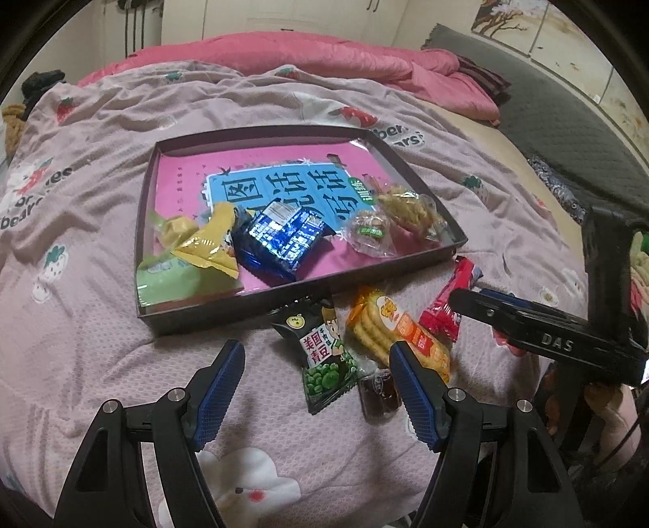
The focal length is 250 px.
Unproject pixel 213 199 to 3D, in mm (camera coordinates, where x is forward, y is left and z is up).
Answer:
(224, 105, 78)

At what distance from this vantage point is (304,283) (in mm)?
162

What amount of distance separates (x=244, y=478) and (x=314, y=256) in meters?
0.178

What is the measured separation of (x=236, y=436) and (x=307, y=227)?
15.9 centimetres

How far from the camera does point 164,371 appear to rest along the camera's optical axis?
0.134 m

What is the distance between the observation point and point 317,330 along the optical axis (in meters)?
0.156

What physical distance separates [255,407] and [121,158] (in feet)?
1.076

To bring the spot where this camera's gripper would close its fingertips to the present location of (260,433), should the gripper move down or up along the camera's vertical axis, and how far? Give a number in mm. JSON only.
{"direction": "down", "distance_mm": 63}

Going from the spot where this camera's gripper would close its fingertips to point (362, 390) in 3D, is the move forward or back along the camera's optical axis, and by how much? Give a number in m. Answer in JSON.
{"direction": "forward", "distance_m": 0.025}

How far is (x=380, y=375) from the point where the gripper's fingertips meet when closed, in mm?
55

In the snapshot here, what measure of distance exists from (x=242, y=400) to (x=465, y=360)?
185 mm

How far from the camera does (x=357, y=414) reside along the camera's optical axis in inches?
6.00

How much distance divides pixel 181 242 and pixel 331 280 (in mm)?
112

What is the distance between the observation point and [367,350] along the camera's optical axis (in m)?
0.176

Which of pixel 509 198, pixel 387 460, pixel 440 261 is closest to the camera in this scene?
pixel 387 460

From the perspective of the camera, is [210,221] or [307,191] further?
[307,191]

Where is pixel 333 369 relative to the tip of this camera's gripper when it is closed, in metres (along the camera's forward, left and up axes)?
(0.021, -0.009, -0.023)

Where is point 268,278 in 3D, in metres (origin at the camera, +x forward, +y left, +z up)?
(0.189, 0.039, 0.000)

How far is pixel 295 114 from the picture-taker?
359 millimetres

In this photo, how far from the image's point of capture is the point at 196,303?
149mm

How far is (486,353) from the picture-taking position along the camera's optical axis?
0.628 ft

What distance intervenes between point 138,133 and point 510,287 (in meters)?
0.561

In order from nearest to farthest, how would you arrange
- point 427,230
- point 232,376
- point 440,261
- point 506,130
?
point 232,376
point 427,230
point 440,261
point 506,130

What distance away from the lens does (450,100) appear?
789 millimetres

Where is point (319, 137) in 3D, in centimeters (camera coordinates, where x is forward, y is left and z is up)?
(31.3, 0.0, 19.7)

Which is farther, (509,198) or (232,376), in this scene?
(509,198)
